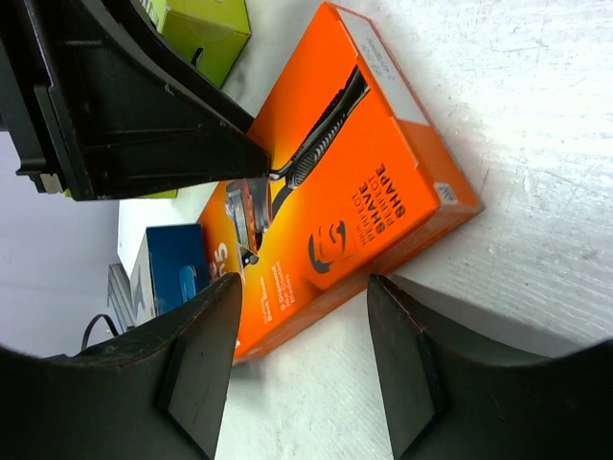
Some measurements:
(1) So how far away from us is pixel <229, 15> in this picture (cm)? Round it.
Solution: 24 cm
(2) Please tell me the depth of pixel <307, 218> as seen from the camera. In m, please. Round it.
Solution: 0.16 m
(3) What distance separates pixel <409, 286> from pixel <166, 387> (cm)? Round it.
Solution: 10 cm
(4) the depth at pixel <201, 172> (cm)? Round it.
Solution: 18 cm
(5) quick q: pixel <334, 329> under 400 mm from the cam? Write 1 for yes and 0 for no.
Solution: 1
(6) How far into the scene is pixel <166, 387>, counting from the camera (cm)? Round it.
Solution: 7 cm
